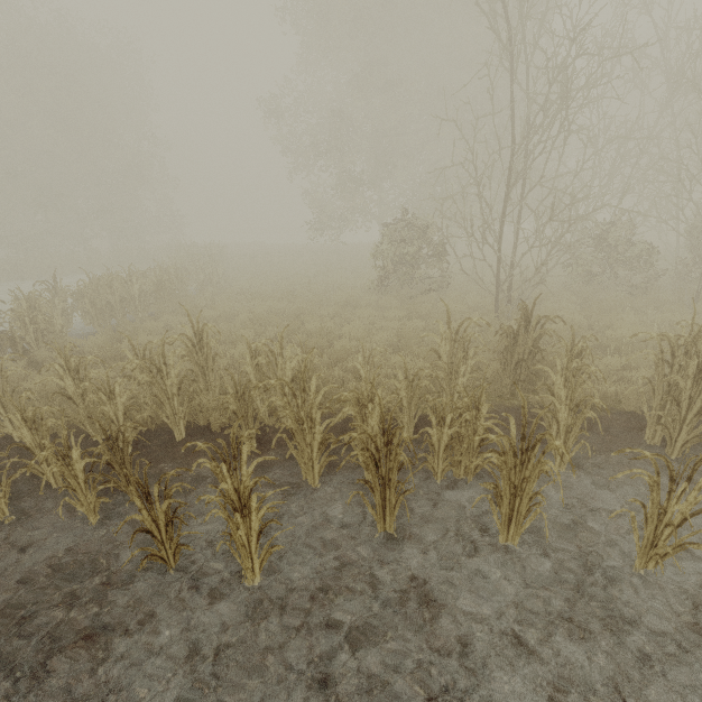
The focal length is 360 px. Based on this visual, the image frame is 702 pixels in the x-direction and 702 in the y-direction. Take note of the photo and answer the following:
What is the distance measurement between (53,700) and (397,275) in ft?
46.0

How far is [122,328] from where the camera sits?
10.8 meters

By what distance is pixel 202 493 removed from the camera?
4.88 m

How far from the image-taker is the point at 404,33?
20.9 metres

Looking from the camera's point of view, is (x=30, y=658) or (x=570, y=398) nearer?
(x=30, y=658)

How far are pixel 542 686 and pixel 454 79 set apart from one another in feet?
91.5

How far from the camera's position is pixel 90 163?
952 inches

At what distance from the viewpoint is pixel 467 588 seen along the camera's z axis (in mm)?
3568

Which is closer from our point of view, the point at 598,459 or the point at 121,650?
the point at 121,650

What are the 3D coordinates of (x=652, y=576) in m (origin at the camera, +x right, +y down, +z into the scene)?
(3.00, 2.25, 3.59)

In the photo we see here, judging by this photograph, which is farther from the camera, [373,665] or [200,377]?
[200,377]

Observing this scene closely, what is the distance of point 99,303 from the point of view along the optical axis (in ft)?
38.7

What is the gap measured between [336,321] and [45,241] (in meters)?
34.5

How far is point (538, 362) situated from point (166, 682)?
6.61 meters

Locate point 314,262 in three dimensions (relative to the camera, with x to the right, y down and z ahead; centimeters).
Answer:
(-219, -529, 2157)

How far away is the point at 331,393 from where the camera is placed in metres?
6.78

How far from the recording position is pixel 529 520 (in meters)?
3.59

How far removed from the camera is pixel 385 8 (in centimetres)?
1784

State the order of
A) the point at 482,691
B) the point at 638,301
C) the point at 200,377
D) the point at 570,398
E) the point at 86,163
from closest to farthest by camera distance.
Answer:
the point at 482,691, the point at 570,398, the point at 200,377, the point at 638,301, the point at 86,163

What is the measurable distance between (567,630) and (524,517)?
3.16 feet

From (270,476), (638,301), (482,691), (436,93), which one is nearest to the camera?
(482,691)

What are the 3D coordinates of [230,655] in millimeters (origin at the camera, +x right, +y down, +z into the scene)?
(-1048, 2647, 3115)
